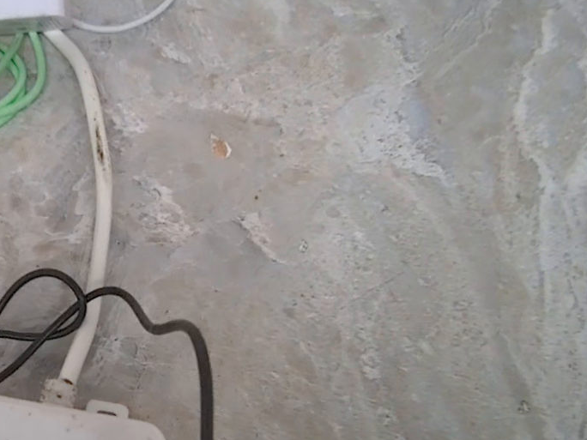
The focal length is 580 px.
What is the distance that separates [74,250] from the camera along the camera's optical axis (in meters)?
0.220

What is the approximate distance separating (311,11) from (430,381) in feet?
0.560

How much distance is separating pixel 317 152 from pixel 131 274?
9.6cm

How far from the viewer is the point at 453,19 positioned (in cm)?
32.0

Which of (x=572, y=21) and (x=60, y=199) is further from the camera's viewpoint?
(x=572, y=21)

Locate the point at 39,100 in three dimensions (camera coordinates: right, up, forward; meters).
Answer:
(-0.114, 0.050, 0.249)

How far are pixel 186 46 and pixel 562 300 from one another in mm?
186

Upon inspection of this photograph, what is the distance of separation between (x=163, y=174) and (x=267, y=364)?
0.087 metres

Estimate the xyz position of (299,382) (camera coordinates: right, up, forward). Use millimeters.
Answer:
(1, -58, 219)

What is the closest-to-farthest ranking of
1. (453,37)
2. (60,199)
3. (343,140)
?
(60,199)
(343,140)
(453,37)

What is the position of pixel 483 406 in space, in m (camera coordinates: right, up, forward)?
(0.066, -0.066, 0.233)

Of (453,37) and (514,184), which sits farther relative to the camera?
(453,37)

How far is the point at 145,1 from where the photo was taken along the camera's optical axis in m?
0.288

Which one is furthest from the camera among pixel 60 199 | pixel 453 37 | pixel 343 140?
pixel 453 37

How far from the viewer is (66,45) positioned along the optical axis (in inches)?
10.20

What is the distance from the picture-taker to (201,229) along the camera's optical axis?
238mm

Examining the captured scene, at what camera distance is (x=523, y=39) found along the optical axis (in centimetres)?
32.3

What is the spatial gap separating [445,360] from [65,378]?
0.468 feet

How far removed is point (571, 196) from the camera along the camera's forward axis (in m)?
0.286

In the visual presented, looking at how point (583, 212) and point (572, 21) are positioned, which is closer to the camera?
point (583, 212)

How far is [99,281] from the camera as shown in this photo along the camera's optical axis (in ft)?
0.711

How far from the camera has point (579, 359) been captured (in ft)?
0.824

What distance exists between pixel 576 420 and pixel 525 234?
0.232 ft
